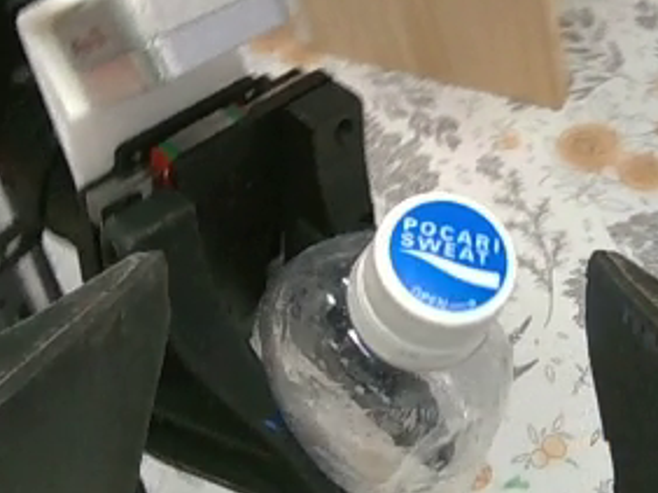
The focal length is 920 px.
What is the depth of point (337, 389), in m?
0.22
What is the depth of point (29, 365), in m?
0.10
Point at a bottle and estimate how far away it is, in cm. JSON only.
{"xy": [386, 351], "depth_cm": 19.2}
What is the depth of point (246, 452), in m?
0.26
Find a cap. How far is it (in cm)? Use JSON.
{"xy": [432, 281], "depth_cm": 17.6}
